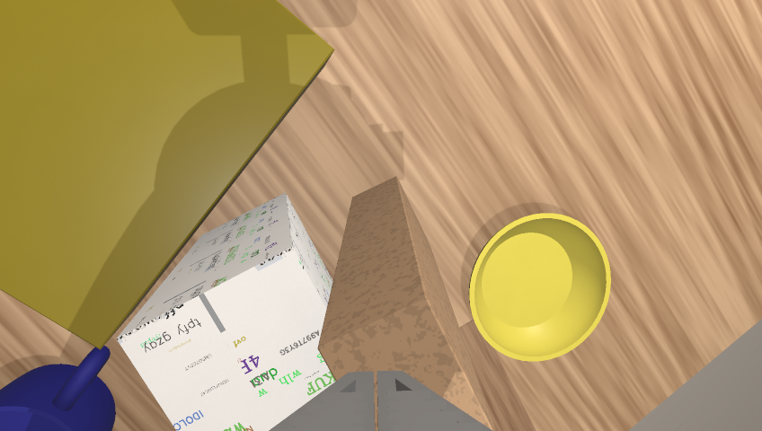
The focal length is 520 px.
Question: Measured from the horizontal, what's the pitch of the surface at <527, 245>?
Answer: About 0 degrees

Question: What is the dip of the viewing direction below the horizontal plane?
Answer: About 77 degrees

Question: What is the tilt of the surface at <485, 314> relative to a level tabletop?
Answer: About 51 degrees

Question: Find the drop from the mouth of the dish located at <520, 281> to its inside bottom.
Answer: About 0.020 meters

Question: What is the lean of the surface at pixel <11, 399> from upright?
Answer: About 1 degree

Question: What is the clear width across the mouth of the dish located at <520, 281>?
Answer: About 0.092 meters

